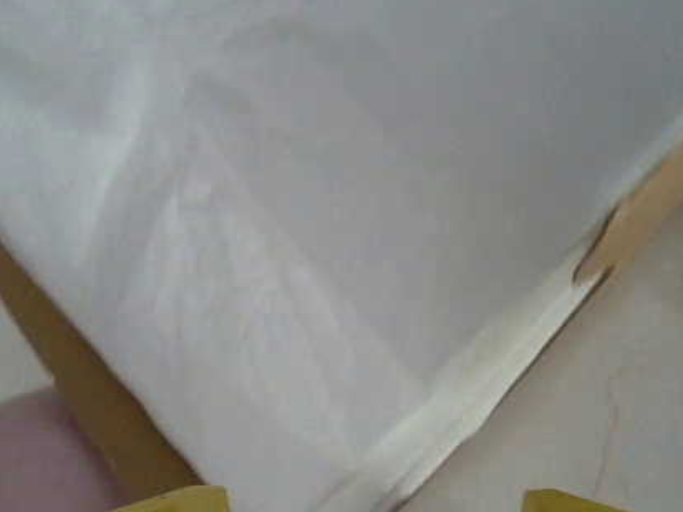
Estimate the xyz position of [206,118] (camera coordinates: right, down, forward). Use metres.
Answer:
(-0.032, -0.032, 0.156)

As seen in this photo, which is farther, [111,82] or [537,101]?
[111,82]

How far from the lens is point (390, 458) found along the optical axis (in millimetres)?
143

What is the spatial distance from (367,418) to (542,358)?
4.9cm

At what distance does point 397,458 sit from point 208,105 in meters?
0.092

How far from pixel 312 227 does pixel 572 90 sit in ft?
0.206

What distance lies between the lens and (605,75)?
0.089 m

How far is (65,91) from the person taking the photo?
18.8cm

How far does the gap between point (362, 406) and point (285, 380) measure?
22 millimetres

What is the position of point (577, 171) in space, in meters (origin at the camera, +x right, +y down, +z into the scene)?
(0.035, -0.012, 0.095)

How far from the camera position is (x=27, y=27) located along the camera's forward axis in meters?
0.195

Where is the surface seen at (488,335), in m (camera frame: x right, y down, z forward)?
(0.026, 0.014, 0.113)

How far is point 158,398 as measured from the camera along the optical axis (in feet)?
0.667

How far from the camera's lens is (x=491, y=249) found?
0.355 ft

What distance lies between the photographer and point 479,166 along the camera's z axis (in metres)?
0.106

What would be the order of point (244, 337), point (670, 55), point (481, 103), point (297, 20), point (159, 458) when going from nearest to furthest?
point (670, 55) < point (481, 103) < point (297, 20) < point (244, 337) < point (159, 458)

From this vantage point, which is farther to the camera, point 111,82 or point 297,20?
point 111,82

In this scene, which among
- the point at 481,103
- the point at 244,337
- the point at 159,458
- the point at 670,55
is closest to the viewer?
the point at 670,55

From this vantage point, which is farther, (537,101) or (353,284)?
(353,284)

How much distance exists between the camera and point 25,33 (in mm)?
196

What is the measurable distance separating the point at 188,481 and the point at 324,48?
142 mm

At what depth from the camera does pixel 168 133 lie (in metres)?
0.166
